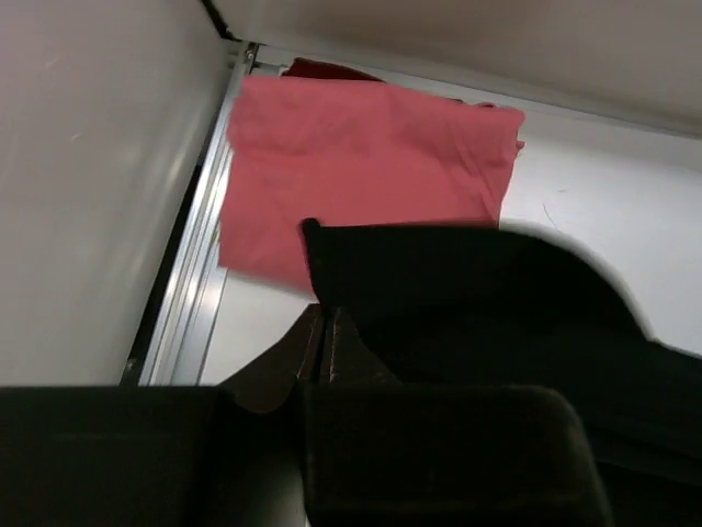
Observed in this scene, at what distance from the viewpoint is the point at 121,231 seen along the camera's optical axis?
0.441 m

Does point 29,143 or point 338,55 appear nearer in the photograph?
point 29,143

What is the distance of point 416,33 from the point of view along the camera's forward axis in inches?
16.31

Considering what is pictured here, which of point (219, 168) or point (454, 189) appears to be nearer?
point (454, 189)

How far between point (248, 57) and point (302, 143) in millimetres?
200

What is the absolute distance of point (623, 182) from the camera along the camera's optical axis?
0.435 m

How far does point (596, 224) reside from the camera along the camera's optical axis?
434mm

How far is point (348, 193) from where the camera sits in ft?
1.276

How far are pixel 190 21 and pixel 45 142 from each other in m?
0.214

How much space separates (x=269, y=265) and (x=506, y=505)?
385mm

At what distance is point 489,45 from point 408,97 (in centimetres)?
10.3

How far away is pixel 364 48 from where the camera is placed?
1.505ft

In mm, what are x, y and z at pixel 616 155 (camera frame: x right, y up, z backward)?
(282, 115, -438)

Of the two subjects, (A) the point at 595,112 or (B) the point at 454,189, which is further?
(A) the point at 595,112

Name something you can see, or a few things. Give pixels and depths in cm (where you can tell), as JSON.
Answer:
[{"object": "cloth", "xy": [494, 298]}, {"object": "aluminium rail", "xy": [199, 253], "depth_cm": 49.0}, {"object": "folded salmon pink t-shirt", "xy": [362, 165], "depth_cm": 38.9}]

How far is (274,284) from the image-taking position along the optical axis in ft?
1.517

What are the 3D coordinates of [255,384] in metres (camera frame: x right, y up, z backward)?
(-0.016, -0.022, -0.080)

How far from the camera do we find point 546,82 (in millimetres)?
430
